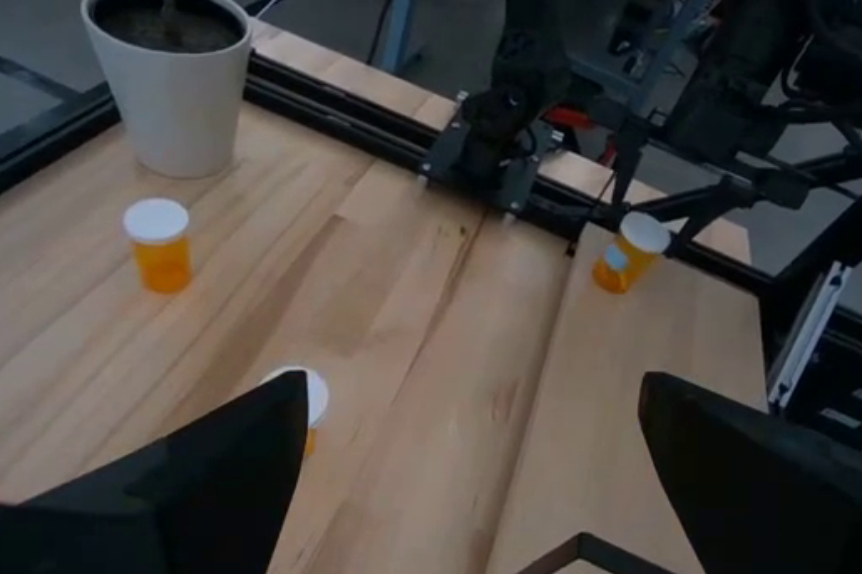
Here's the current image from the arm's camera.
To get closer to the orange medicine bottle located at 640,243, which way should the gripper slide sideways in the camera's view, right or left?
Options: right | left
right
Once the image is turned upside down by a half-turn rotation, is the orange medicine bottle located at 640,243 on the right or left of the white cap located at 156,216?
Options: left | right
left
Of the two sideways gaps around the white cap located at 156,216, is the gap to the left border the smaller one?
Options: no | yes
yes
